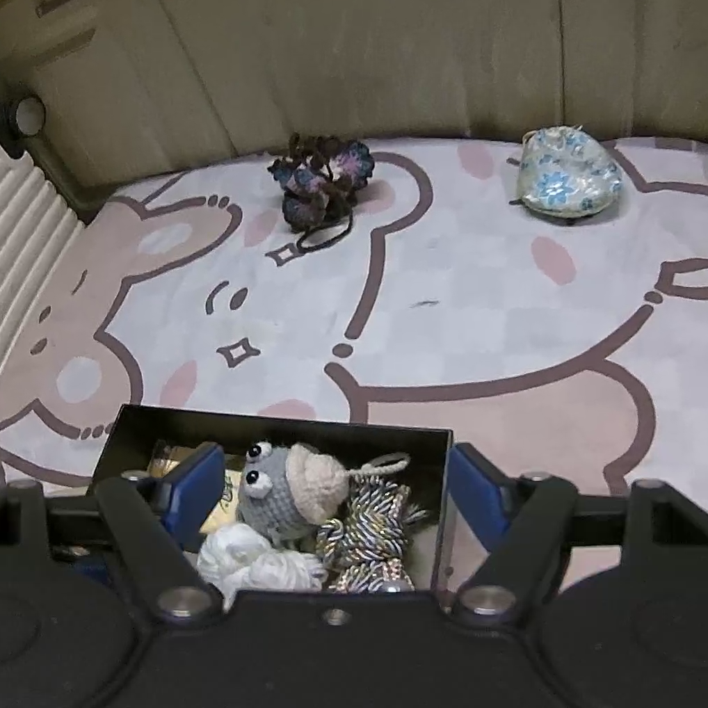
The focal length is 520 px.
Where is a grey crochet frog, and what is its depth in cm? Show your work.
Pixel: (293, 490)
Opposite edges: (240, 484), (339, 506)
Span in pixels = √((339 − 240)² + (506 − 484)²) = 101 px
Real span ≈ 5.0 cm
Distance from the camera = focal length × real span ÷ span in pixels = 520 × 5.0 ÷ 101 = 25.7 cm
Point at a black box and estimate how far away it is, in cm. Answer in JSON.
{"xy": [142, 430], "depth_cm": 29.9}
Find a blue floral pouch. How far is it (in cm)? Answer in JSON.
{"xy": [567, 176], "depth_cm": 36.6}
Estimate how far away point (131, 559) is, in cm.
6.3
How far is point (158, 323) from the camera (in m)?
0.422
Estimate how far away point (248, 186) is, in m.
0.500
